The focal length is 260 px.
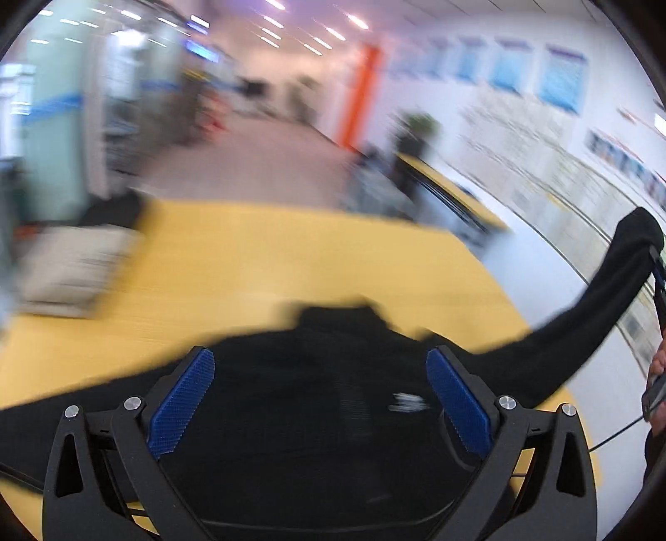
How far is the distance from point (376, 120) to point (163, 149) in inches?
136.39

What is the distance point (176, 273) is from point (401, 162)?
273.0 cm

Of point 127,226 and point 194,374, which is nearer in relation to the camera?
point 194,374

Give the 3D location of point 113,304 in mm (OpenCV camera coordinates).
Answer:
(-442, 56, 413)

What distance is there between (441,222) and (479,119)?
1.179 metres

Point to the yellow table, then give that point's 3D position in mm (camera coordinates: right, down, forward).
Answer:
(291, 254), at (-80, -60, 671)

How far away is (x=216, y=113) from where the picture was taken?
3.959 metres

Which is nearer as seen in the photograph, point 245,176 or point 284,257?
point 284,257

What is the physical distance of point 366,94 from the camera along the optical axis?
409.8cm

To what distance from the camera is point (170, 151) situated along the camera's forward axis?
311.5 centimetres

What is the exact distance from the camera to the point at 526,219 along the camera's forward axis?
1486mm

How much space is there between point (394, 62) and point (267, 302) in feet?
15.394

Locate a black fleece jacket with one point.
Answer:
(325,375)

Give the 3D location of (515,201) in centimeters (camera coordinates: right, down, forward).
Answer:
(153.7, -60.9, 157.6)

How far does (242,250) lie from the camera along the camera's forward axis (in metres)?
0.639

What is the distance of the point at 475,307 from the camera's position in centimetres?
66.6

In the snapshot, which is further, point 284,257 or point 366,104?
point 366,104

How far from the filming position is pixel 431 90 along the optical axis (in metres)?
2.400

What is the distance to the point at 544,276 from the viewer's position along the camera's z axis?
133.5cm
